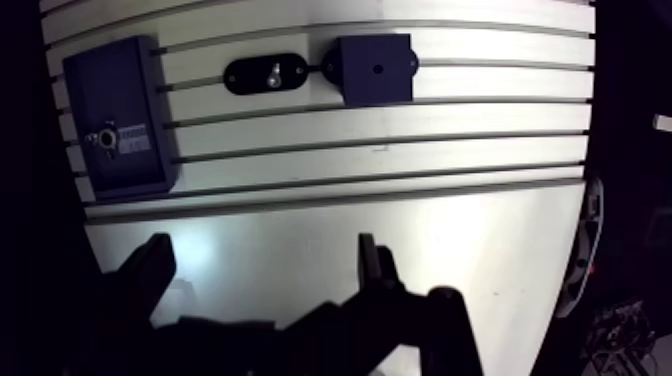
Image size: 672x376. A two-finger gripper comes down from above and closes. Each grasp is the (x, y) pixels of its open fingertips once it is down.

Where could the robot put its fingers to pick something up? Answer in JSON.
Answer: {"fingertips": [[130, 161], [140, 206]]}

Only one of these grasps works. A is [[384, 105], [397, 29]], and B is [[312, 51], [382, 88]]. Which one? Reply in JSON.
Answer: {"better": "A", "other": "finger_hits_object"}

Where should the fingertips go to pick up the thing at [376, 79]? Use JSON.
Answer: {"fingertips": [[372, 28], [375, 106]]}

